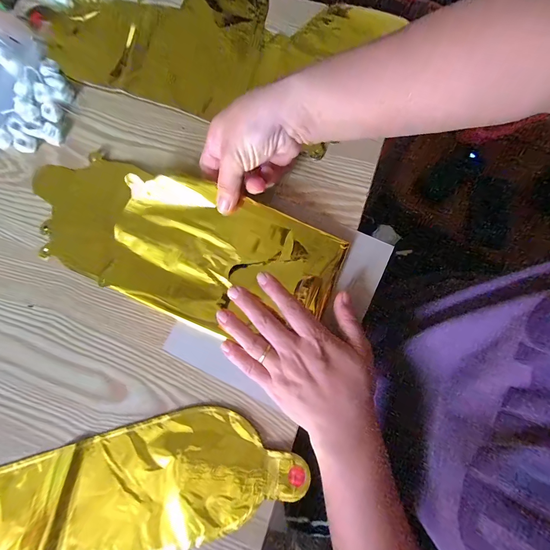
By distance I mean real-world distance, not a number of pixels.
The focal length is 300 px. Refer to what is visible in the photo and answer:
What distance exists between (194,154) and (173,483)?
32.8 centimetres

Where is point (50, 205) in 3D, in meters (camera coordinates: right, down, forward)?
(-0.247, -0.077, 0.334)

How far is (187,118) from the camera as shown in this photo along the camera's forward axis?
0.350 metres

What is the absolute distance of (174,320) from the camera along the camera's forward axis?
29.7cm

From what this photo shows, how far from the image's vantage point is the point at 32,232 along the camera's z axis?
32.7 cm

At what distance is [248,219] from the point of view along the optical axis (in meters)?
0.296

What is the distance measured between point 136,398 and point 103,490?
0.268ft

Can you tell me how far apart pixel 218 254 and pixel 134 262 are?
8.8 centimetres

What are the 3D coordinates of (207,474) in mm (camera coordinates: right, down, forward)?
(-61, 179, 271)

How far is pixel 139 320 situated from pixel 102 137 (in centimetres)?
21.8

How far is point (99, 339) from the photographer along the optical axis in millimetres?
302

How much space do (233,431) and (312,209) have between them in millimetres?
230

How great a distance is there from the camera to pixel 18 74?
0.351 meters

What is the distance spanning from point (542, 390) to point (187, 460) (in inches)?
10.72

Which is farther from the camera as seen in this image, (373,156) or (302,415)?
(373,156)

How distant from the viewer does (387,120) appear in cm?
23.7

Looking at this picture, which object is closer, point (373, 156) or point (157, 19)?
point (373, 156)

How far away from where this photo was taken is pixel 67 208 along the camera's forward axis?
12.99 inches

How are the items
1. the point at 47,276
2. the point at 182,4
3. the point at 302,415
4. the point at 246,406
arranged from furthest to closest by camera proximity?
the point at 182,4 → the point at 47,276 → the point at 246,406 → the point at 302,415

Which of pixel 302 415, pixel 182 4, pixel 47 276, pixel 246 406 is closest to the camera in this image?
pixel 302 415

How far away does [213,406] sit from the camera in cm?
28.3

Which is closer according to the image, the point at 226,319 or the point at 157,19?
the point at 226,319

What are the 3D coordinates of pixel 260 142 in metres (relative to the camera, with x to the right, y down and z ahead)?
(-0.012, -0.106, 0.243)
